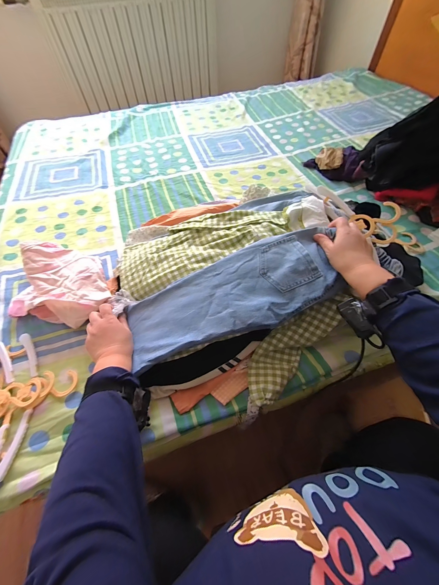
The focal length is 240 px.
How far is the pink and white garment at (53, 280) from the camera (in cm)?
56.3
